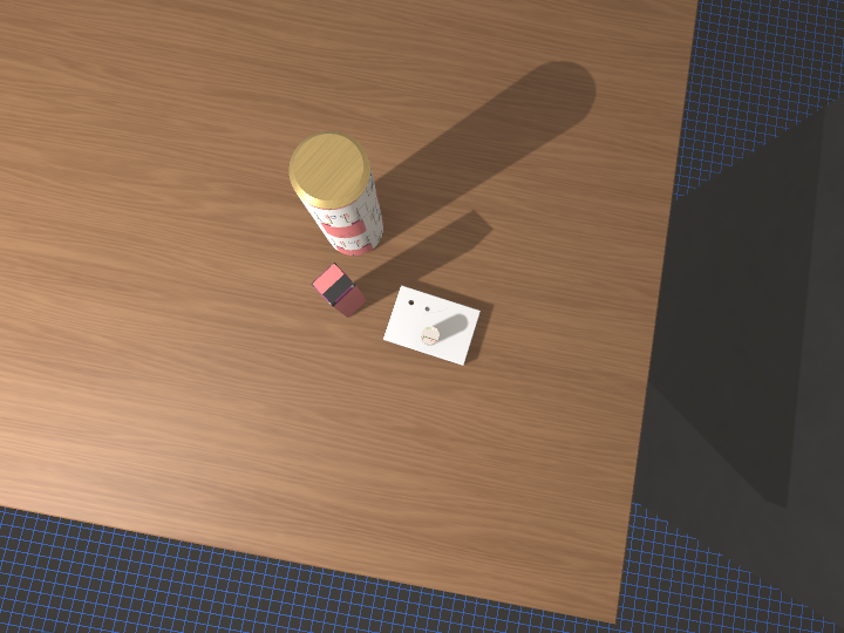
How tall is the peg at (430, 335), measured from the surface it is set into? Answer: 2cm.
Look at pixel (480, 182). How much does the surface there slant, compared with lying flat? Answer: 0 degrees.
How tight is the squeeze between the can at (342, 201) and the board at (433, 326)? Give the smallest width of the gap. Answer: 4cm.
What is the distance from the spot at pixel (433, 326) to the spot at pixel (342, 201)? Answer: 15cm.
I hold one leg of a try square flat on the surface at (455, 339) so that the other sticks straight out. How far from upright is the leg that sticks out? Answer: 0 degrees.
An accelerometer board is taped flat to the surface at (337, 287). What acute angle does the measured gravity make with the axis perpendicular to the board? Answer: 1 degree.
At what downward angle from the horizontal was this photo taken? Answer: 84 degrees.
